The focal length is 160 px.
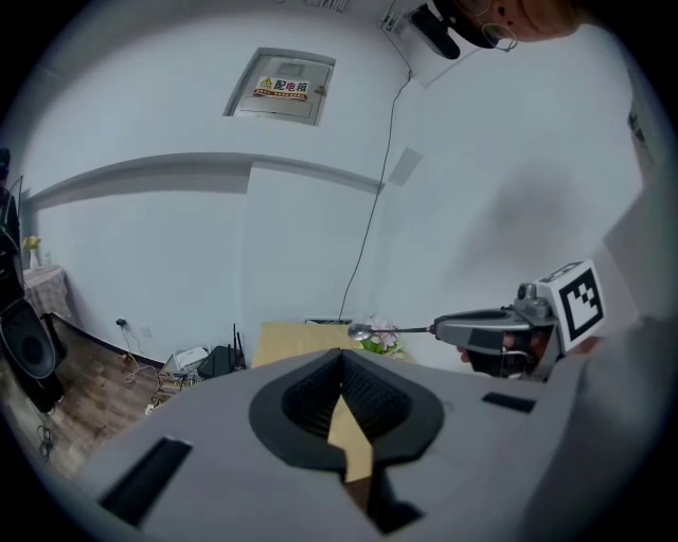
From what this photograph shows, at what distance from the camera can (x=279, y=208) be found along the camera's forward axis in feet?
2.285

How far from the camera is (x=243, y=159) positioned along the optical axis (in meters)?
0.592

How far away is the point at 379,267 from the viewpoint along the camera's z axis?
2.854ft

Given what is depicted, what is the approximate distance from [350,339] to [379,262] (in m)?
0.436

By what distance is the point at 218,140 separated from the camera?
0.492 m

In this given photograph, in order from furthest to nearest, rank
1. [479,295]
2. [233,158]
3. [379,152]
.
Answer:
[379,152] → [233,158] → [479,295]

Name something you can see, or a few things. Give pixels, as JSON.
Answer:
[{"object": "spoon", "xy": [366, 331]}]

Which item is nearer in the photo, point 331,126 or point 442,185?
point 442,185

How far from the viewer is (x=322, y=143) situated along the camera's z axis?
623 mm

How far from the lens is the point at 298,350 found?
0.553m

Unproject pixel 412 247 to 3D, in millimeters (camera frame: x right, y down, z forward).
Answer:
(343, -110, 700)

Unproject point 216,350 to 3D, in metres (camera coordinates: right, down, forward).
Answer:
(-0.735, 0.485, 0.767)

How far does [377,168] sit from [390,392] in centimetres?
88.9

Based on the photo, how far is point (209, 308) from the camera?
0.789 m

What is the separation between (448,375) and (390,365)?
0.109ft

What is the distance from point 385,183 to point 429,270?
49.7 cm

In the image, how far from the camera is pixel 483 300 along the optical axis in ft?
1.259

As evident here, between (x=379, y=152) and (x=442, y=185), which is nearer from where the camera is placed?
(x=442, y=185)
